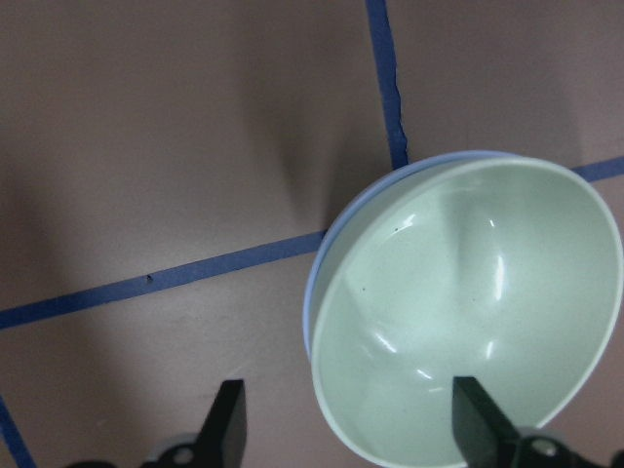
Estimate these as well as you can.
forward gripper travel left to the green bowl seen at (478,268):
7.8 cm
TCP lateral offset to the green bowl:
7.3 cm right
